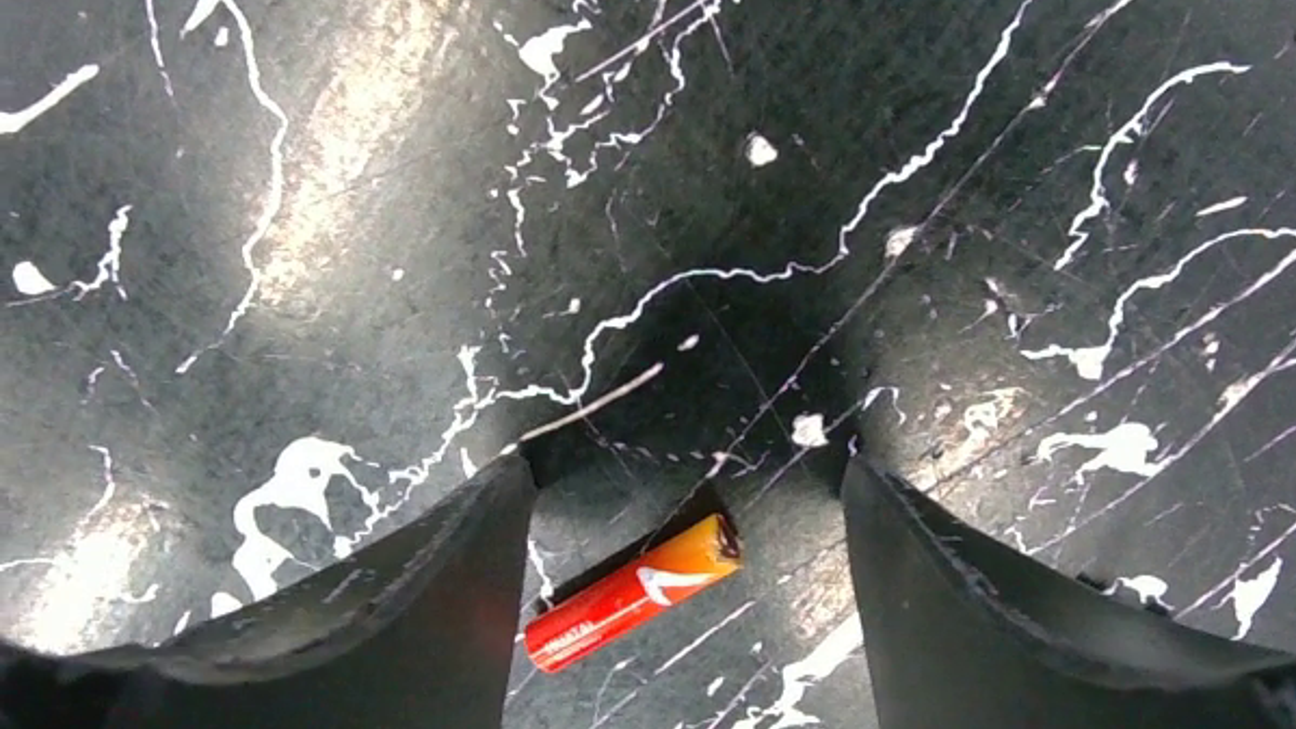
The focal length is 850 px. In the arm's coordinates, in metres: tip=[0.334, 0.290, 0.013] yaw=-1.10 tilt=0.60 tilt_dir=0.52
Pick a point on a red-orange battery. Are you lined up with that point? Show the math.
Red-orange battery: at (699, 557)
Where the gripper would land if it went straight down: (691, 473)
Gap right in the picture ≈ 0.001 m
Gap up in the picture ≈ -0.014 m
Picture right, in the arm's axes = (cos(yaw), sin(yaw)) = (cos(-1.10), sin(-1.10)) = (0.454, -0.891)
Picture up, in the arm's axes = (-sin(yaw), cos(yaw)) = (0.891, 0.454)
Move = gap right * picture right + gap up * picture up = 0.001 * (0.454, -0.891) + (-0.014) * (0.891, 0.454) = (-0.012, -0.007) m
New position = tip + move = (0.334, 0.290) + (-0.012, -0.007) = (0.322, 0.283) m
Length of the move = sqrt((-0.012)^2 + (-0.007)^2) = 0.014 m
Lined up (within 0.02 m)? 0.014 < 0.02, so yes
